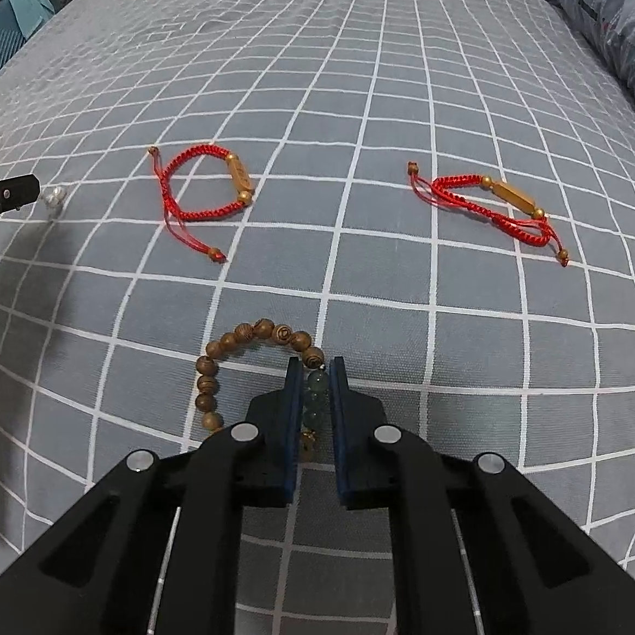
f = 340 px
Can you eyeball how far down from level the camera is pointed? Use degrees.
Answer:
67
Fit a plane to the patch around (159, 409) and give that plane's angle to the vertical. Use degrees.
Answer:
90
